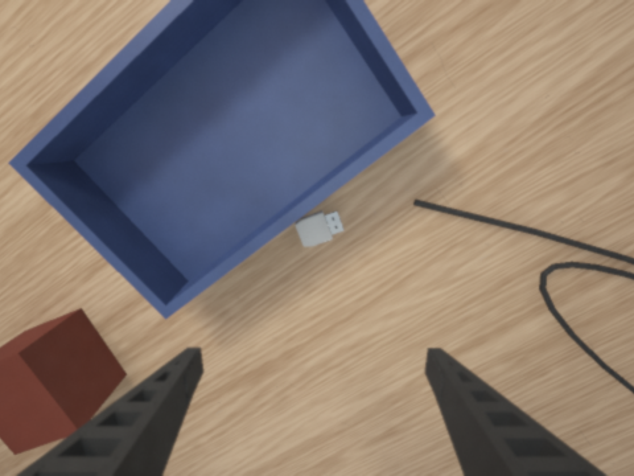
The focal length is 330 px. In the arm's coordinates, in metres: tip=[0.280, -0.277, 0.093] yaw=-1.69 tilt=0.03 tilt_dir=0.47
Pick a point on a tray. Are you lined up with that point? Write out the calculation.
Tray: pixel (221, 135)
Spot straight below the gripper: (317, 254)
Gap right in the image ≈ -0.062 m
Gap up in the image ≈ 0.080 m
Image right, in the arm's axes = (cos(yaw), sin(yaw)) = (cos(-1.69), sin(-1.69)) = (-0.119, -0.993)
Image up, in the arm's axes = (-sin(yaw), cos(yaw)) = (0.993, -0.119)
Move = gap right × image right + gap up × image up = -0.062 × (-0.119, -0.993) + 0.080 × (0.993, -0.119) = (0.087, 0.052) m
New position = tip + move = (0.280, -0.277) + (0.087, 0.052) = (0.367, -0.225) m
Length of the move = √(0.087² + 0.052²) = 0.101 m
Lined up (within 0.02 m)? 0.101 ≥ 0.02, so no
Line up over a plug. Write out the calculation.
Plug: pixel (318, 228)
Spot straight below the gripper: (317, 254)
Gap right in the image ≈ 0.000 m
Gap up in the image ≈ 0.022 m
Image right, in the arm's axes = (cos(yaw), sin(yaw)) = (cos(-1.69), sin(-1.69)) = (-0.119, -0.993)
Image up, in the arm's axes = (-sin(yaw), cos(yaw)) = (0.993, -0.119)
Move = gap right × image right + gap up × image up = 0.000 × (-0.119, -0.993) + 0.022 × (0.993, -0.119) = (0.022, -0.003) m
New position = tip + move = (0.280, -0.277) + (0.022, -0.003) = (0.302, -0.280) m
Length of the move = √(0.022² + (-0.003)²) = 0.022 m
Lined up before moving (within 0.02 m)? 0.022 ≥ 0.02, so no
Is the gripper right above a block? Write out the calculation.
Block: pixel (42, 382)
Spot straight below the gripper: (317, 254)
Gap right in the image ≈ -0.168 m
Gap up in the image ≈ -0.064 m
Image right, in the arm's axes = (cos(yaw), sin(yaw)) = (cos(-1.69), sin(-1.69)) = (-0.119, -0.993)
Image up, in the arm's axes = (-sin(yaw), cos(yaw)) = (0.993, -0.119)
Move = gap right × image right + gap up × image up = -0.168 × (-0.119, -0.993) + (-0.064) × (0.993, -0.119) = (-0.044, 0.174) m
New position = tip + move = (0.280, -0.277) + (-0.044, 0.174) = (0.236, -0.103) m
Length of the move = √((-0.044)² + 0.174²) = 0.179 m
Lined up (within 0.02 m)? 0.179 ≥ 0.02, so no
